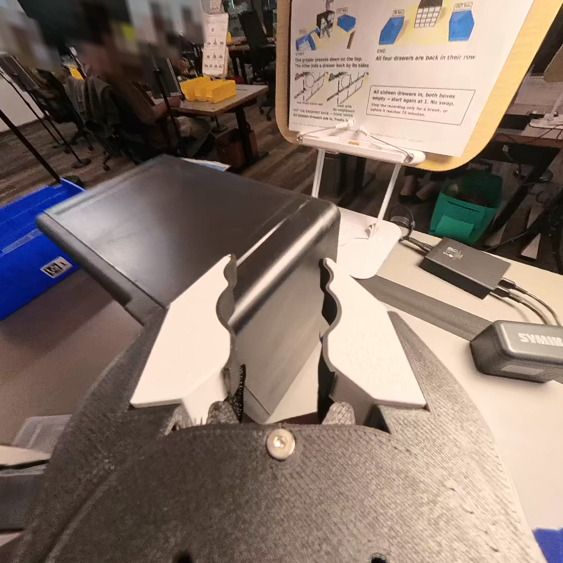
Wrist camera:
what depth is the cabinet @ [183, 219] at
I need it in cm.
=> 20.4 centimetres
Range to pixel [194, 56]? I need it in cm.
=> 272.3 centimetres
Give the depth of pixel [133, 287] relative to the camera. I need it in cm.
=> 16.0 centimetres
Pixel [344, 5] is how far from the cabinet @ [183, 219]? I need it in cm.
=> 35.5 centimetres
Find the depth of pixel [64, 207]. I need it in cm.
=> 23.9 centimetres
